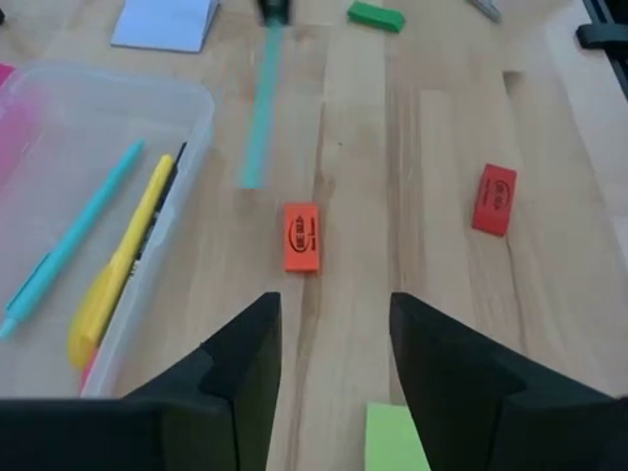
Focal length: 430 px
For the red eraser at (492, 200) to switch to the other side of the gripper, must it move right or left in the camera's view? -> left
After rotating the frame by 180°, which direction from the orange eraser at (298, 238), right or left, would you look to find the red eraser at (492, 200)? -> left
